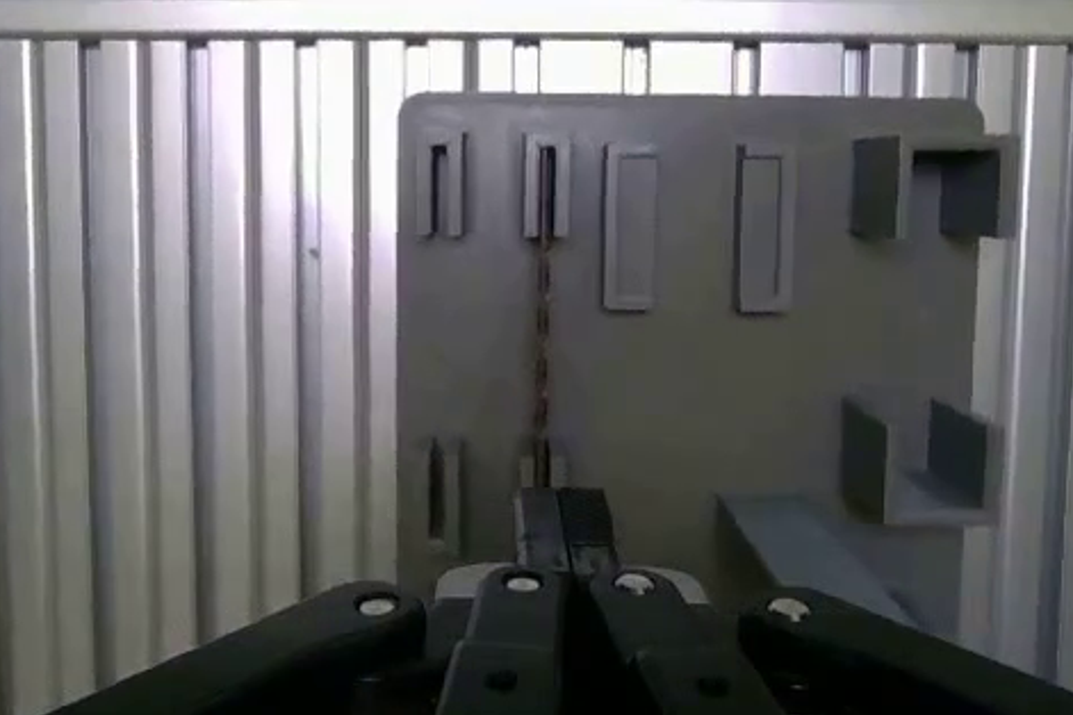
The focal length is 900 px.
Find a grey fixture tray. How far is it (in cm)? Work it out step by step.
Location: (766, 256)
Edge pixels: (399, 353), (968, 363)
Span in pixels = √((968 - 399)² + (363 - 353)²) = 569 px
True span ≈ 20.4 cm
Distance from the camera = focal length · true span / span in pixels = 900 · 20.4 / 569 = 32.3 cm
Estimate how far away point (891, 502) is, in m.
0.288
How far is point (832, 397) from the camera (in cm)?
32.2
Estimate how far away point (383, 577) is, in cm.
32.7
